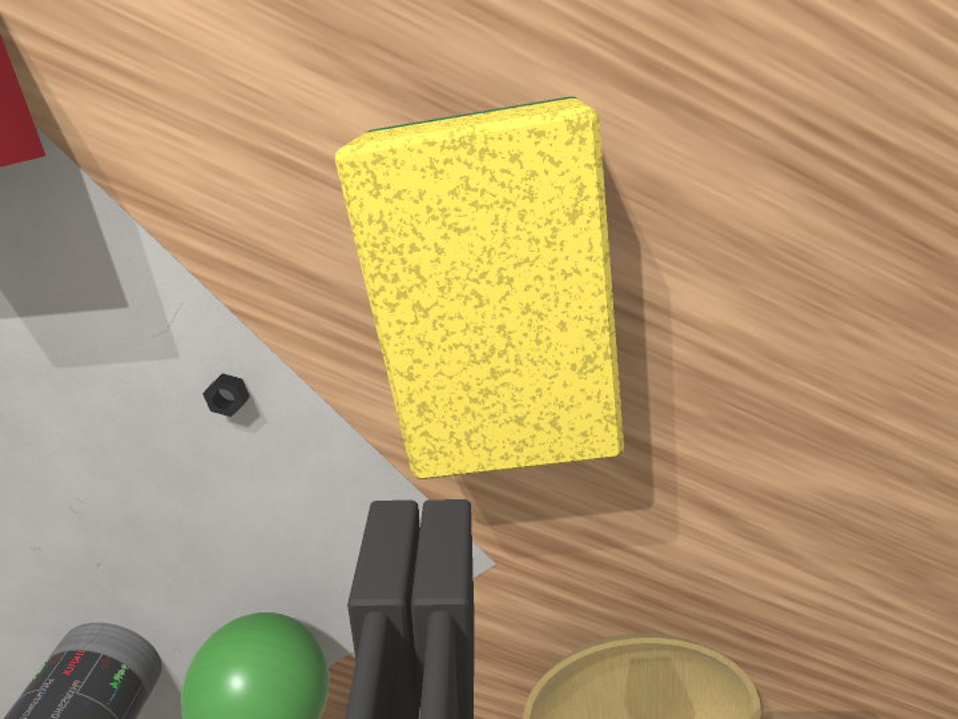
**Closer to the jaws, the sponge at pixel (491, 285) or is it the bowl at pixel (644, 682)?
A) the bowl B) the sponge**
B

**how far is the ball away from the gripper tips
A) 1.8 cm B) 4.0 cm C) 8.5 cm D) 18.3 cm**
D

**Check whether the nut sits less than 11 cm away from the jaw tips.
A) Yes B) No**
B

